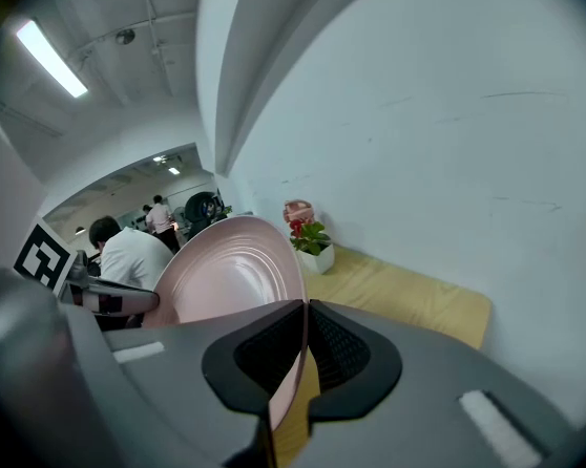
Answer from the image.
distance from camera to the pink plate at pixel (229, 270)?
Around 187 millimetres.

Find the distance between the spot at (227, 167) and the camera.
The camera is 2065 millimetres from the spot at (227, 167).

Can you tell me which is farther away, the spot at (284, 248) or the spot at (361, 137)?
The spot at (361, 137) is further.

